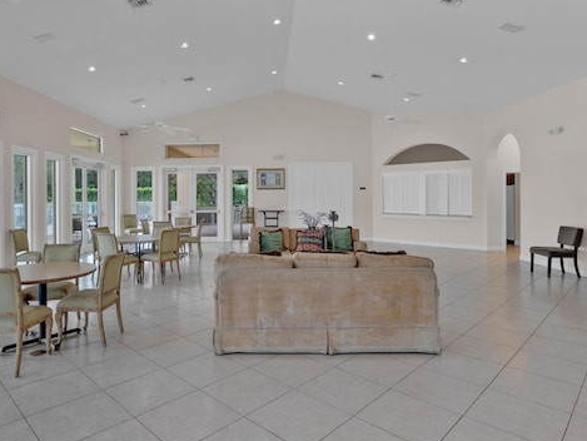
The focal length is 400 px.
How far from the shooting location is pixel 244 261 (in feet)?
11.7

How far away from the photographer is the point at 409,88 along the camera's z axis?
8.64 m

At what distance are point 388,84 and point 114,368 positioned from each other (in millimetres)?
7689

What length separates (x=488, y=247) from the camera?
32.0ft

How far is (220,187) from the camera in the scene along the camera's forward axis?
1112 cm

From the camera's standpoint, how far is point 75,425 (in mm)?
2416

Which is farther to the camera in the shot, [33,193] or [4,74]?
[33,193]

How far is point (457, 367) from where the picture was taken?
11.1ft

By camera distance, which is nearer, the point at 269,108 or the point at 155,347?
the point at 155,347

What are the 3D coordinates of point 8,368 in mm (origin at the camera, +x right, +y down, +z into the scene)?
(-2316, 1200, 3135)

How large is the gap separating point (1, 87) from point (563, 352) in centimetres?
777

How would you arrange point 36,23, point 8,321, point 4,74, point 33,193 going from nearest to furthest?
point 8,321 → point 36,23 → point 4,74 → point 33,193

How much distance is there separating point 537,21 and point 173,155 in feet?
29.0

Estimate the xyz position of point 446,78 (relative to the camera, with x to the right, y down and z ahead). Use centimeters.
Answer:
(292, -274, 775)

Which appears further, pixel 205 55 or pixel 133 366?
pixel 205 55

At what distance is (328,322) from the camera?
11.6ft

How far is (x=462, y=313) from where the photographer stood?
15.9 feet

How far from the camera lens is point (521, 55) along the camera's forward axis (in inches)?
247

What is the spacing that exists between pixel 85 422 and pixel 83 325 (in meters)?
2.12

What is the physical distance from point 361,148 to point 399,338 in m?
8.19

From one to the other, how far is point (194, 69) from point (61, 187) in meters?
3.55

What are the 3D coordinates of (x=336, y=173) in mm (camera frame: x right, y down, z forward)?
(1167, -1331, 11205)

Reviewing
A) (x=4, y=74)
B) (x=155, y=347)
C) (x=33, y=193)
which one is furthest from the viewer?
(x=33, y=193)
